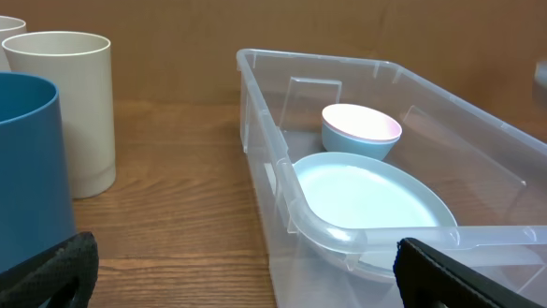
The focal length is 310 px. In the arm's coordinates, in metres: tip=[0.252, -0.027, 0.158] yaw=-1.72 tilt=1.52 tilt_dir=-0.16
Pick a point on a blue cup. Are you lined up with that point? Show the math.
Blue cup: pixel (5, 173)
Going straight down, the gripper lands: below the picture
Error right in the picture ~ -0.141 m
Error up in the picture ~ 0.081 m
Picture right, in the arm's axes = (cos(yaw), sin(yaw)) = (cos(-1.72), sin(-1.72)) = (-0.149, -0.989)
Picture up, in the arm's axes = (-sin(yaw), cos(yaw)) = (0.989, -0.149)
Move = error right * picture right + error up * picture up = -0.141 * (-0.149, -0.989) + 0.081 * (0.989, -0.149) = (0.101, 0.127) m
New position = tip + move = (0.252, -0.027) + (0.101, 0.127) = (0.353, 0.100) m
Distance to move = sqrt(0.101**2 + 0.127**2) = 0.162 m
Lined up (within 0.02 m)? 0.162 >= 0.02, so no
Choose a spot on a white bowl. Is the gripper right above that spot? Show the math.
White bowl: pixel (361, 127)
Going straight down, the gripper lands: below the picture
Error right in the picture ~ 0.179 m
Error up in the picture ~ 0.330 m
Picture right, in the arm's axes = (cos(yaw), sin(yaw)) = (cos(-1.72), sin(-1.72)) = (-0.149, -0.989)
Picture up, in the arm's axes = (-sin(yaw), cos(yaw)) = (0.989, -0.149)
Move = error right * picture right + error up * picture up = 0.179 * (-0.149, -0.989) + 0.330 * (0.989, -0.149) = (0.300, -0.226) m
New position = tip + move = (0.252, -0.027) + (0.300, -0.226) = (0.552, -0.253) m
Distance to move = sqrt(0.300**2 + (-0.226)**2) = 0.376 m
Lined up (within 0.02 m)? 0.376 >= 0.02, so no
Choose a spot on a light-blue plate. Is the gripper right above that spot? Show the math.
Light-blue plate: pixel (370, 200)
Going straight down, the gripper lands: below the picture
Error right in the picture ~ 0.171 m
Error up in the picture ~ 0.223 m
Picture right, in the arm's axes = (cos(yaw), sin(yaw)) = (cos(-1.72), sin(-1.72)) = (-0.149, -0.989)
Picture up, in the arm's axes = (-sin(yaw), cos(yaw)) = (0.989, -0.149)
Move = error right * picture right + error up * picture up = 0.171 * (-0.149, -0.989) + 0.223 * (0.989, -0.149) = (0.195, -0.202) m
New position = tip + move = (0.252, -0.027) + (0.195, -0.202) = (0.447, -0.229) m
Distance to move = sqrt(0.195**2 + (-0.202)**2) = 0.281 m
Lined up (within 0.02 m)? 0.281 >= 0.02, so no
